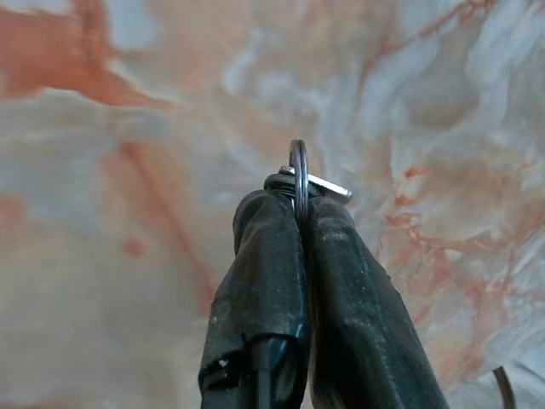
**I need to know which is nearer the camera, the surface at (x=77, y=254) or the surface at (x=490, y=188). Use a full sentence.**
Looking at the surface at (x=77, y=254) and the surface at (x=490, y=188), what sits nearer the lens is the surface at (x=77, y=254).

**I need to know which is nearer the camera, the surface at (x=268, y=14) or the surface at (x=272, y=232). Use a full sentence.**
Looking at the surface at (x=268, y=14) and the surface at (x=272, y=232), what sits nearer the lens is the surface at (x=272, y=232).

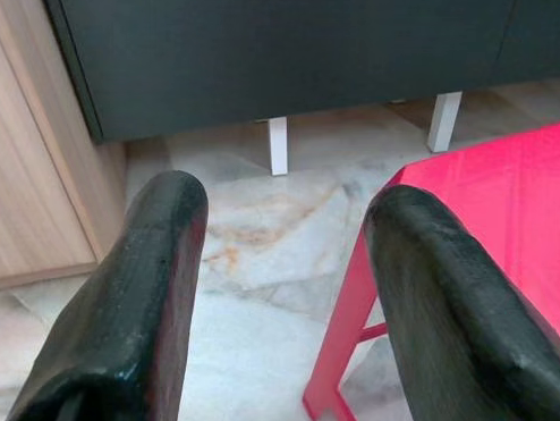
**I need to know which is nearer the camera, the surface at (x=1, y=132) or the surface at (x=41, y=263). Use a full sentence.**
Looking at the surface at (x=1, y=132) and the surface at (x=41, y=263), what sits nearer the lens is the surface at (x=1, y=132).

**I need to know which is nearer the camera, the surface at (x=240, y=236) or the surface at (x=234, y=333). Use a full sentence.**
Looking at the surface at (x=240, y=236) and the surface at (x=234, y=333), what sits nearer the lens is the surface at (x=234, y=333).

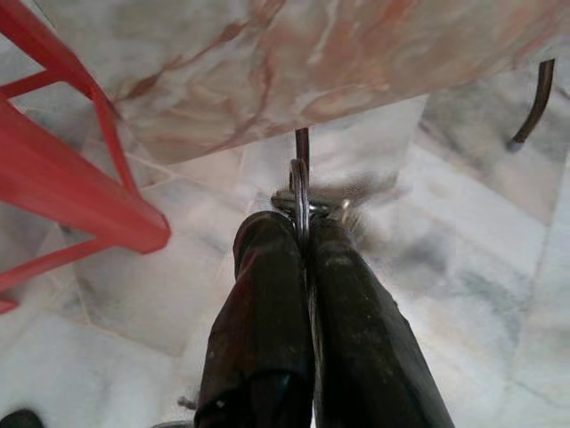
**I need to know which is nearer the camera, the surface at (x=342, y=115) or the surface at (x=452, y=260). Use a full sentence.**
Looking at the surface at (x=342, y=115) and the surface at (x=452, y=260), what sits nearer the lens is the surface at (x=342, y=115).

**I need to know which is nearer the camera, the surface at (x=119, y=316) or the surface at (x=241, y=28). Use a full sentence.**
Looking at the surface at (x=119, y=316) and the surface at (x=241, y=28), what sits nearer the lens is the surface at (x=241, y=28).

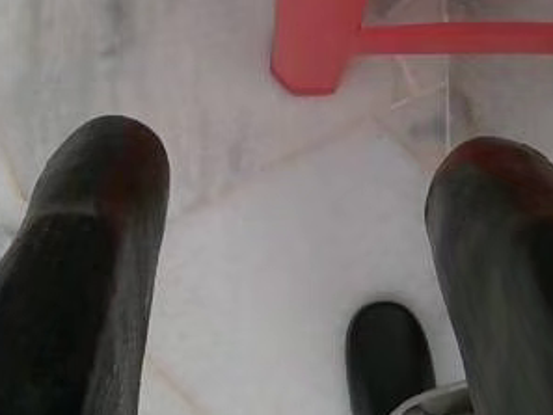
**I need to know which is nearer the camera, the surface at (x=23, y=235) or the surface at (x=390, y=170). Use a full sentence.**
Looking at the surface at (x=23, y=235) and the surface at (x=390, y=170), what sits nearer the lens is the surface at (x=23, y=235).

**I need to know which is nearer the camera, the surface at (x=475, y=13) or the surface at (x=453, y=280). Use a full sentence.**
Looking at the surface at (x=475, y=13) and the surface at (x=453, y=280), what sits nearer the lens is the surface at (x=453, y=280).

